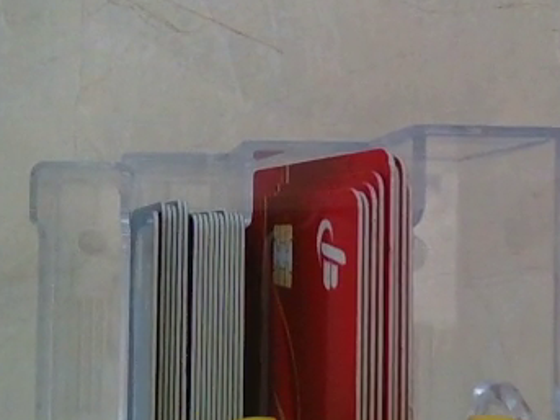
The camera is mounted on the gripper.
1. Estimate the camera's range to the point at (x=31, y=290). [cm]
18.3
2. How far away from the viewer does the point at (x=170, y=134) sit? [cm]
18.6
3. Estimate the distance between the camera and the point at (x=229, y=347). [cm]
12.2
4. Report the point-to-point distance between the point at (x=170, y=134) and the point at (x=343, y=138). [cm]
4.9
5. Could you work out the distance between the point at (x=97, y=118) and the point at (x=216, y=26)? [cm]
4.2
6. how far away is the point at (x=343, y=138) from the camera in this shot
[cm]
18.7
